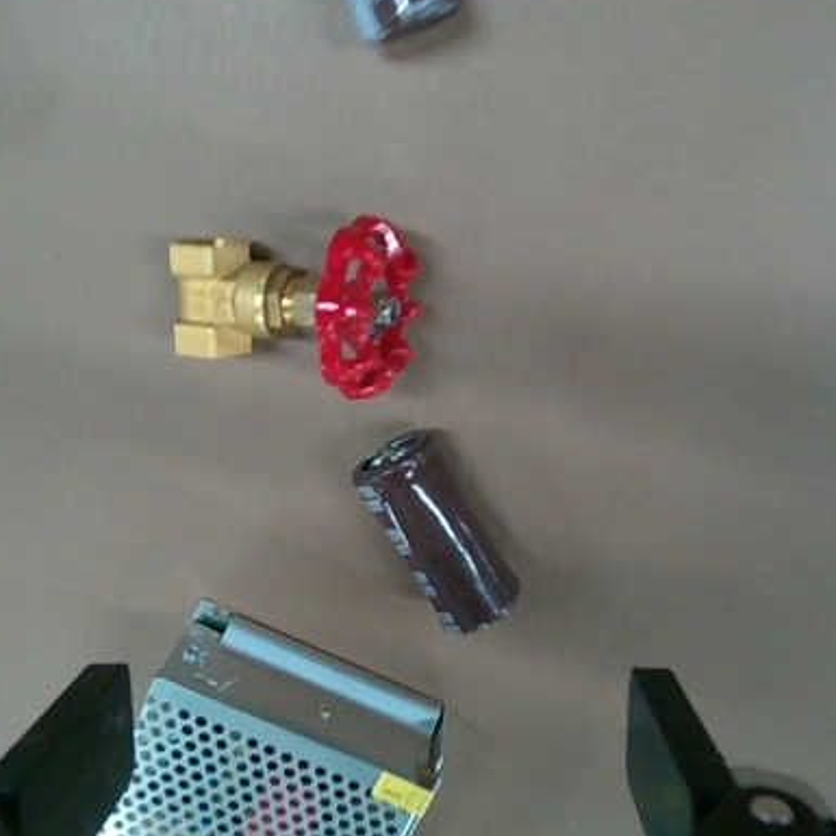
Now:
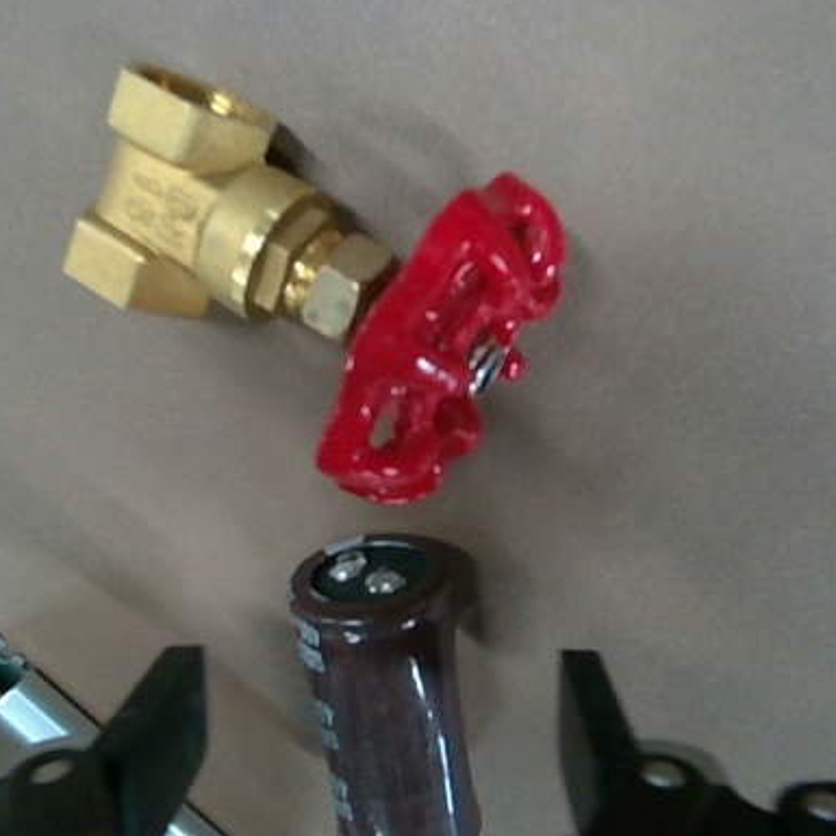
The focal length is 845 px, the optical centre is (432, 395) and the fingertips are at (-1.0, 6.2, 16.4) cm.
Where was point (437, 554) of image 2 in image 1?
[423, 433]
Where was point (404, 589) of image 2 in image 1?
[409, 449]
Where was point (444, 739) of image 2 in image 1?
[465, 526]
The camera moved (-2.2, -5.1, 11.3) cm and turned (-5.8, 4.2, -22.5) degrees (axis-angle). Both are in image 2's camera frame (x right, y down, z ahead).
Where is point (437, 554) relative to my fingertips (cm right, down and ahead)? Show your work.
Same point in image 1: (423, 433)
Lens distortion: small
Without the rotation = (423, 433) rotated by (5.8, -4.2, 22.5) degrees = (365, 331)
Disparity in y = 331 - 554 = -223 px
Pixels from centre = 331 - 395 = -64 px
Depth = (focal length * move down - pixels from centre * move ahead) / disparity = (845 * (-5.1) - (-64) * 11.3) / (-223) = (-4309.5 - (-723.2)) / (-223) = -3586.3 / (-223) = 16.1 cm
Right of the camera = (x - centre x) * depth / focal length = (437 - 432) * 16.1 / 845 = 0.1 cm
Down from the camera = (y - centre y) * depth / focal length = (554 - 395) * 16.1 / 845 = 3.0 cm
From the fingertips = (right, down, depth) - fingertips = (0.1, 3.0, 16.1) - (-1.0, 6.2, 16.4) = (1.1, -3.2, -0.3) cm
Would the fingertips close on that exact spot? no
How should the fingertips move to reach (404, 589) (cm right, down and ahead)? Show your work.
Same point in image 1: (409, 449)
Lens distortion: small
Without the rotation = (409, 449) rotated by (5.8, -4.2, 22.5) degrees = (346, 341)
Disparity in y = 341 - 589 = -248 px
Pixels from centre = 341 - 395 = -54 px
Depth = (focal length * move down - pixels from centre * move ahead) / disparity = (845 * (-5.1) - (-54) * 11.3) / (-248) = (-4309.5 - (-610.2)) / (-248) = -3699.3 / (-248) = 14.9 cm
Right of the camera = (x - centre x) * depth / focal length = (404 - 432) * 14.9 / 845 = -0.5 cm
Down from the camera = (y - centre y) * depth / focal length = (589 - 395) * 14.9 / 845 = 3.4 cm
From the fingertips = (right, down, depth) - fingertips = (-0.5, 3.4, 14.9) - (-1.0, 6.2, 16.4) = (0.5, -2.8, -1.5) cm
Would the fingertips close on that exact spot? no
